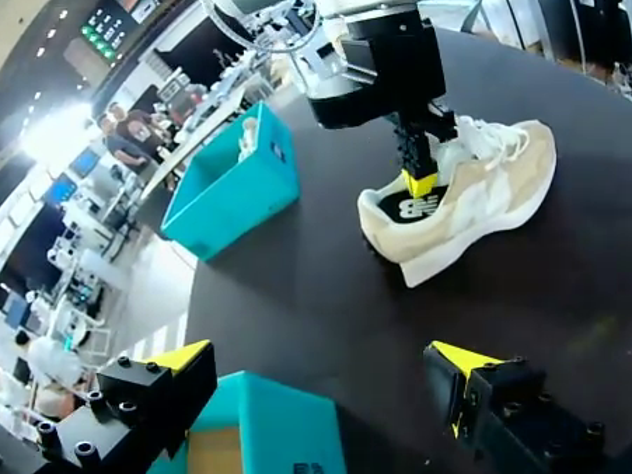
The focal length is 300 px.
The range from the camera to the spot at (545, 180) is 10.7 in.
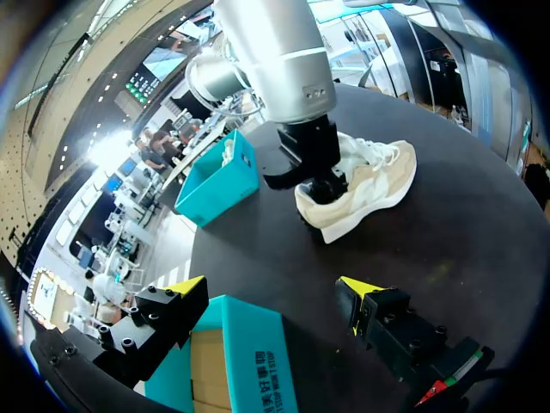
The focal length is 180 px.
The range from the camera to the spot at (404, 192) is 11.2 in.
